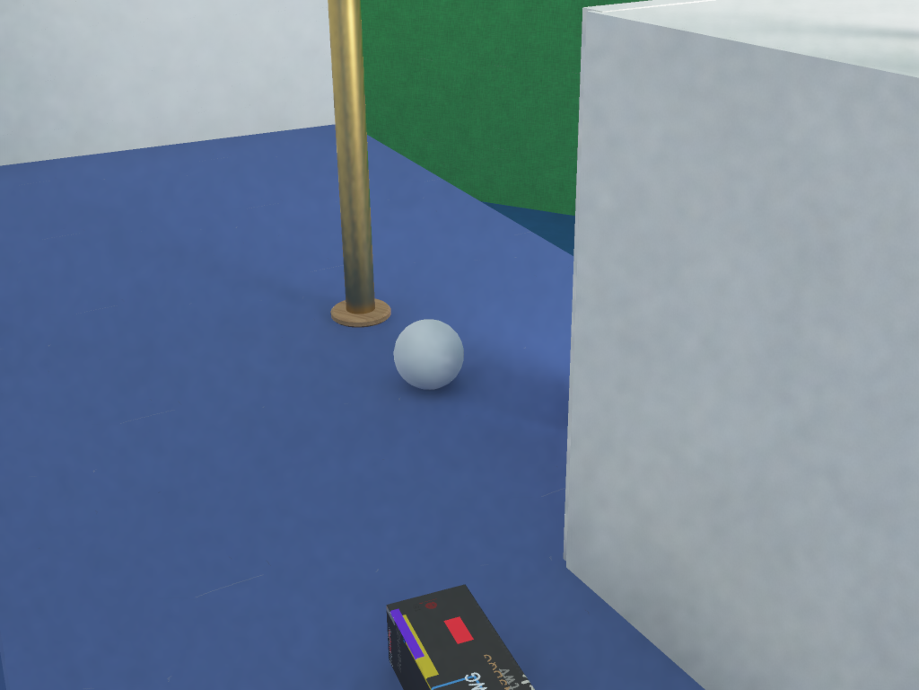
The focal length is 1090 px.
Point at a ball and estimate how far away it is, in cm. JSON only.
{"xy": [428, 354], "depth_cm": 85.2}
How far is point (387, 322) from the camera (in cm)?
100.8
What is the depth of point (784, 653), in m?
0.512
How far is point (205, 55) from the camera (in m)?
1.575
